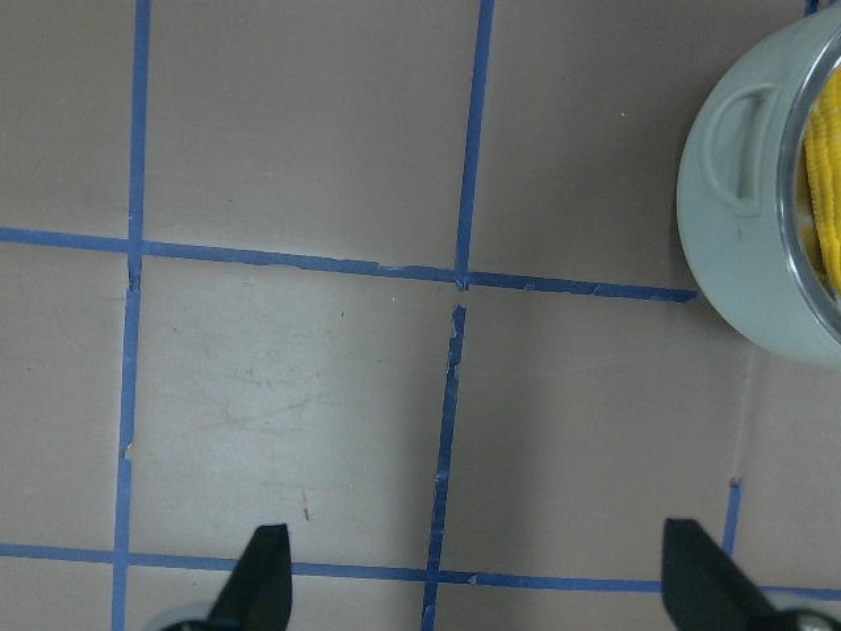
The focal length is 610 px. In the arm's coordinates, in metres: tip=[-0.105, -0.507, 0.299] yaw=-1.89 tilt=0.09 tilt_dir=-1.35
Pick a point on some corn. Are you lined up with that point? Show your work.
Corn: pixel (824, 220)
Spot straight below the gripper: (414, 366)
Error right in the picture ≈ 0.266 m
Error up in the picture ≈ 0.100 m
Picture right, in the arm's axes = (cos(yaw), sin(yaw)) = (cos(-1.89), sin(-1.89)) = (-0.314, -0.949)
Picture up, in the arm's axes = (-sin(yaw), cos(yaw)) = (0.949, -0.314)
Move = error right × picture right + error up × picture up = 0.266 × (-0.314, -0.949) + 0.100 × (0.949, -0.314) = (0.011, -0.284) m
Target = tip + move = (-0.105, -0.507) + (0.011, -0.284) = (-0.094, -0.791) m
Distance to move = √(0.011² + (-0.284)²) = 0.284 m
Lined up (within 0.02 m)? 0.284 ≥ 0.02, so no
